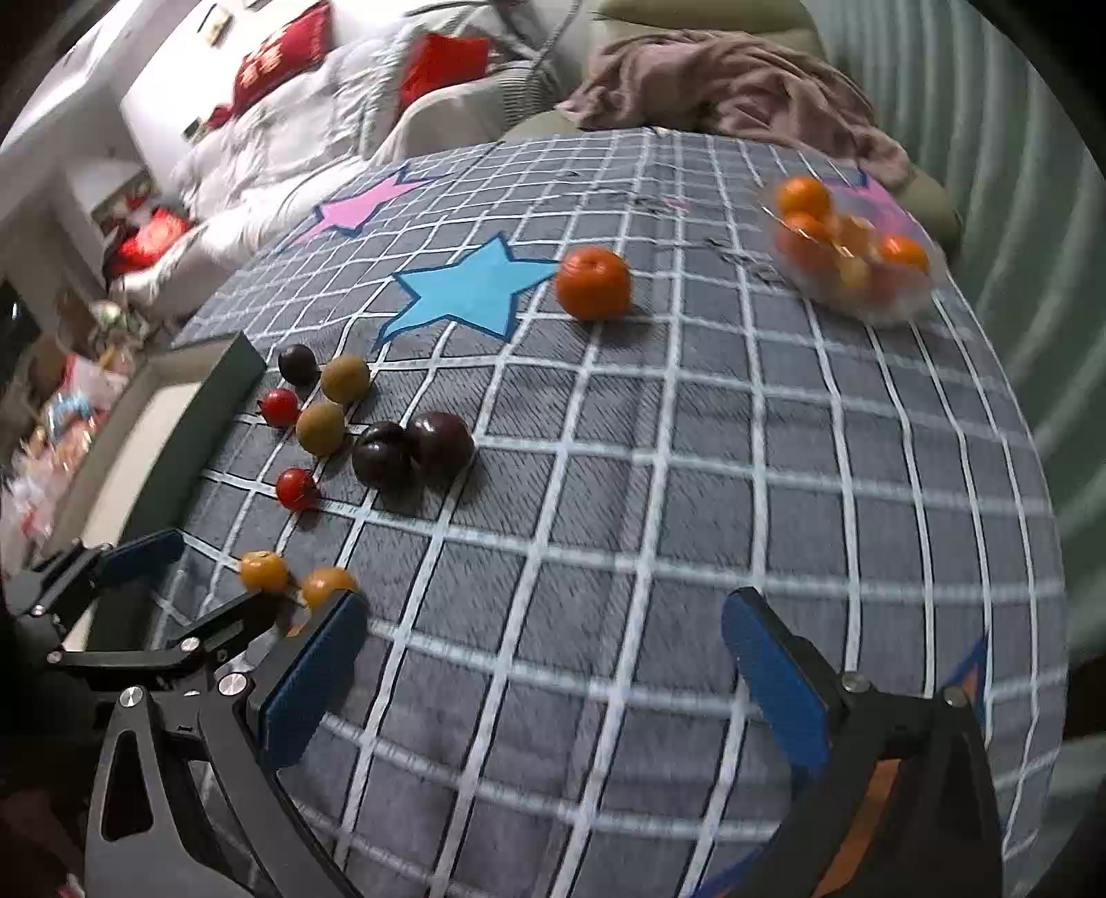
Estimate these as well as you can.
Should a gripper that must stay clear of the tan round fruit seen at (320, 428) avoid moving right from the orange fruit seen at (593, 278), as seen by the camera?
=> no
From the camera's view, which side of the orange fruit seen at (593, 278) faces away from the tan round fruit seen at (320, 428), right or left, so a sideways reach there won't hit the tan round fruit seen at (320, 428)?
=> right
